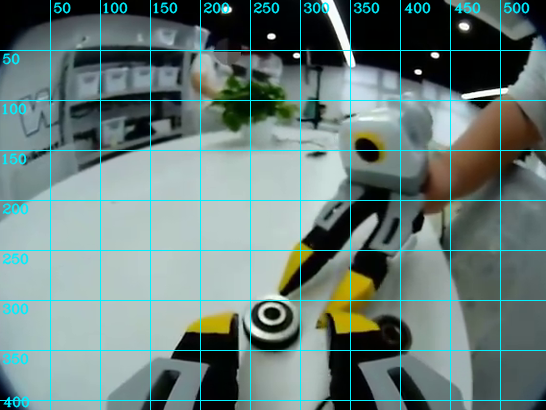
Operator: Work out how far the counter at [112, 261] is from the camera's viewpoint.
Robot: The estimated depth of the counter at [112, 261] from the camera is 0.185 meters.
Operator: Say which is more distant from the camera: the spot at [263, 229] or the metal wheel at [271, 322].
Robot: Ranking the spot at [263, 229] and the metal wheel at [271, 322] by depth, the farther comes out as the spot at [263, 229].
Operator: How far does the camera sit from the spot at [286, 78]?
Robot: From the viewpoint of this photo, the spot at [286, 78] is 4.539 meters away.
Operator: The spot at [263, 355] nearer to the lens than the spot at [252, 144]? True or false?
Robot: true
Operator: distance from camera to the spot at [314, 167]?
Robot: The z-distance from the camera to the spot at [314, 167] is 0.557 meters.
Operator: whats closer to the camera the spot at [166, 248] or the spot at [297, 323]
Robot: Between the spot at [166, 248] and the spot at [297, 323], the one more in the foreground is the spot at [297, 323].
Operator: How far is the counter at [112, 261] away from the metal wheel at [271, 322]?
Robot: The counter at [112, 261] and the metal wheel at [271, 322] are 0.206 meters apart.
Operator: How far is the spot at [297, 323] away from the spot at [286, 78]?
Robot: Measured point to point, the spot at [297, 323] and the spot at [286, 78] are 5.554 meters apart.
